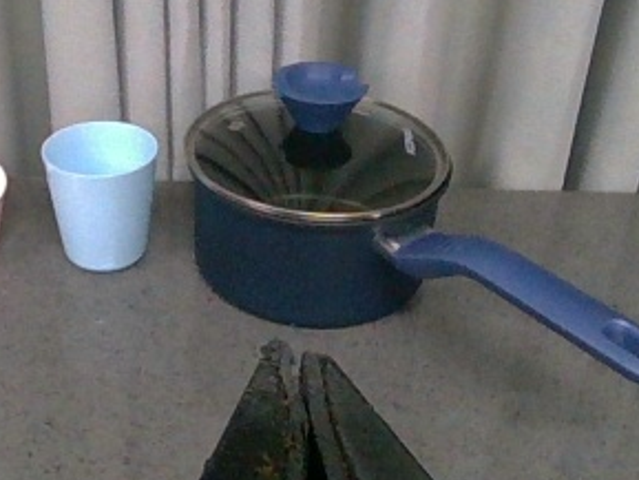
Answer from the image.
more distant of the spot at (211, 301) / the spot at (617, 213) ... The spot at (617, 213).
the spot at (211, 301) → the spot at (467, 439) length ... 18 cm.
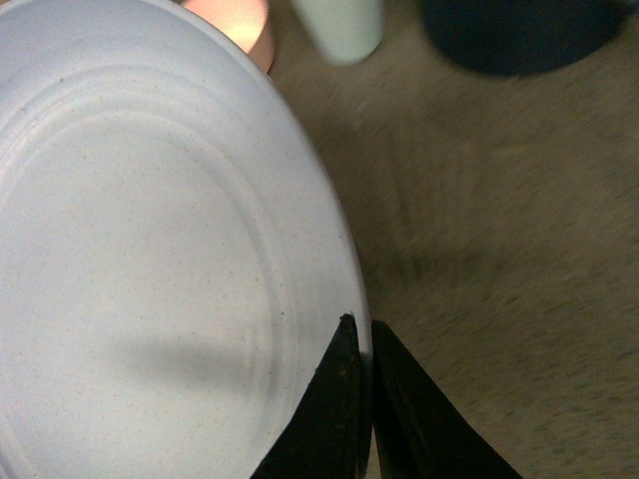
more distant of the spot at (412, 442) / the spot at (438, 109) ... The spot at (438, 109).
the spot at (622, 393) → the spot at (584, 235) length ... 9 cm.
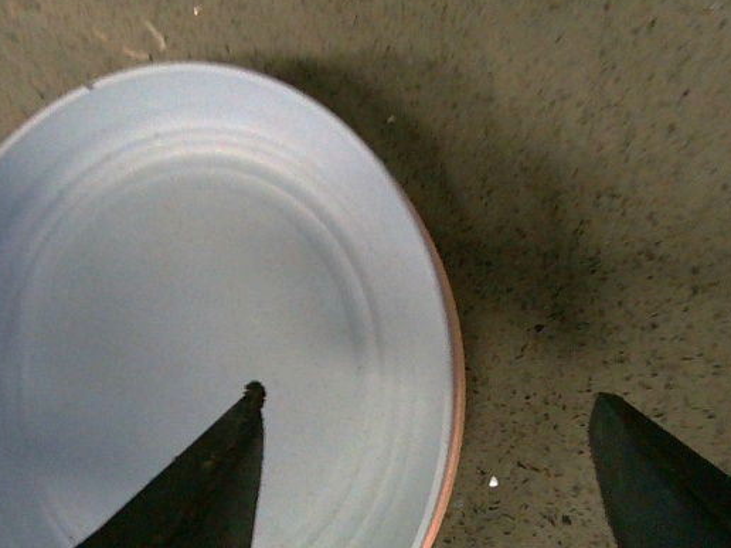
more distant of the spot at (342, 319) / the spot at (285, 80) ... The spot at (285, 80).
the spot at (92, 477) → the spot at (503, 275) length ... 17 cm.
